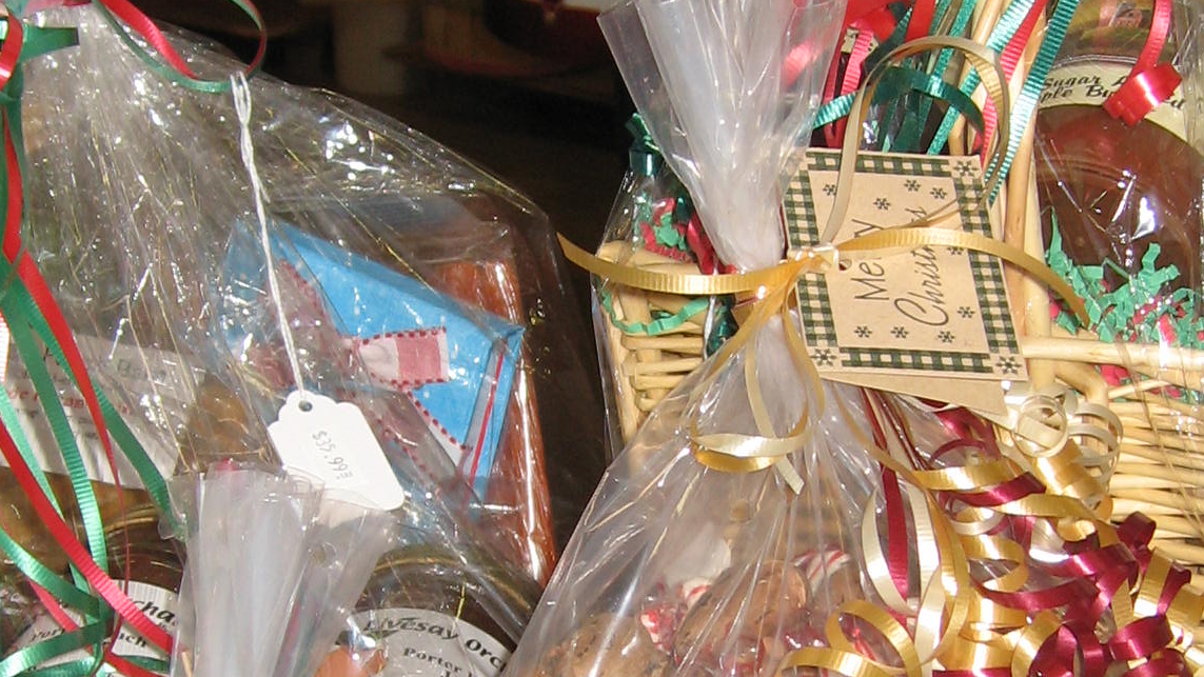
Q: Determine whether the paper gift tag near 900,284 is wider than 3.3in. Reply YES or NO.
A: NO.
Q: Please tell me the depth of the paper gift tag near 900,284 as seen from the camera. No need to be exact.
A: ~31in.
